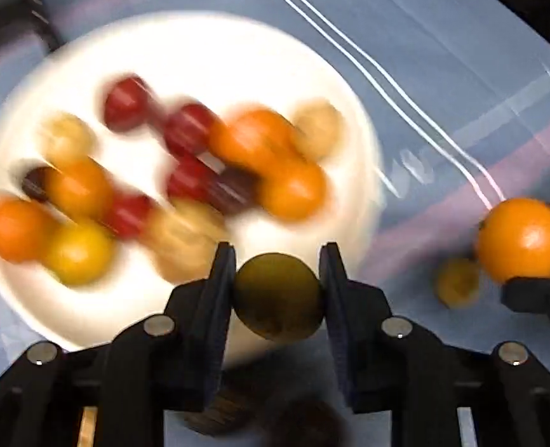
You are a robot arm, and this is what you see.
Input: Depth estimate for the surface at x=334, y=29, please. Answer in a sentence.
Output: The z-distance from the camera to the surface at x=334, y=29 is 29.9cm.
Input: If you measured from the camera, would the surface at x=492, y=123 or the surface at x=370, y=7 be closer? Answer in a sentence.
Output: Comparing how far the surface at x=492, y=123 and the surface at x=370, y=7 are from the camera, the nearer is the surface at x=492, y=123.
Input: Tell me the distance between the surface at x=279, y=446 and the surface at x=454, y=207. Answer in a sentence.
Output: The distance separating the surface at x=279, y=446 and the surface at x=454, y=207 is roughly 17.9cm.
